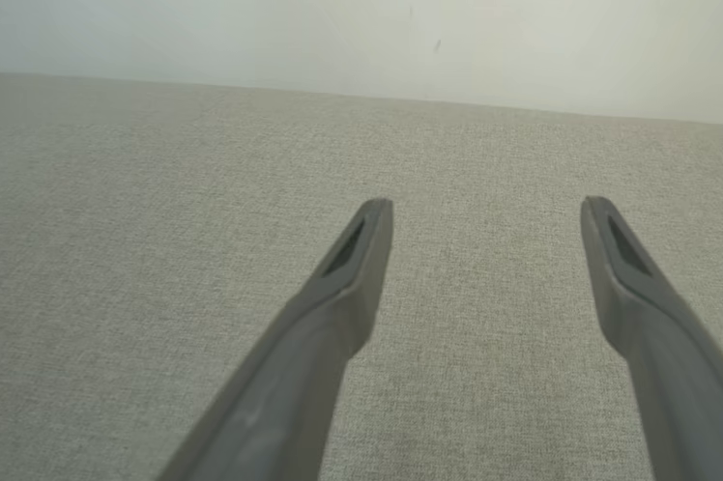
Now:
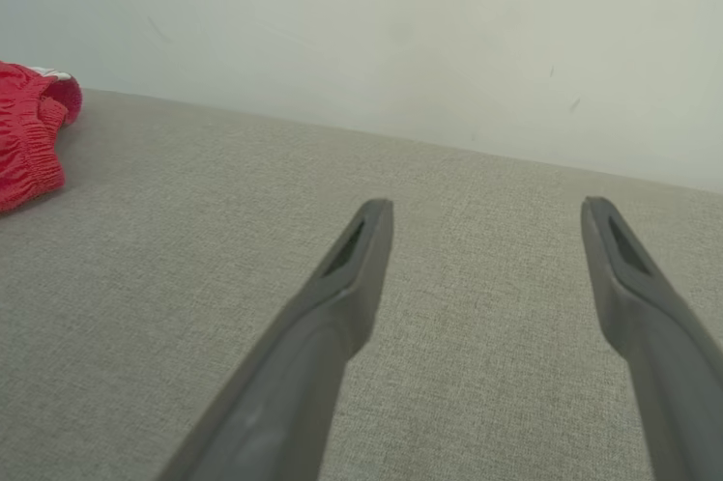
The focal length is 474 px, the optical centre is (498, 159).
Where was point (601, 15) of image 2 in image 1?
out of view
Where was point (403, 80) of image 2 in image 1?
[263, 34]
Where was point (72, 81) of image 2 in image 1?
out of view
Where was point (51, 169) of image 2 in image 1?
out of view
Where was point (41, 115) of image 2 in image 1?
out of view
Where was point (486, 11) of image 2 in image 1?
out of view
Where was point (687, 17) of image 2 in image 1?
out of view
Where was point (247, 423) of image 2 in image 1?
on the gripper
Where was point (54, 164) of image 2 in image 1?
out of view
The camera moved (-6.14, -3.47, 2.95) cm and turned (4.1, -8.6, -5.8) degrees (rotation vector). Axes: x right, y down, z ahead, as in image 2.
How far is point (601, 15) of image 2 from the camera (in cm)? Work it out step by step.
In image 1: out of view, so can't triangulate
Depth ≈ 47.9 cm
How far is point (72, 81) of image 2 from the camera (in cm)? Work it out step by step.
In image 1: out of view, so can't triangulate
Depth ≈ 40.1 cm
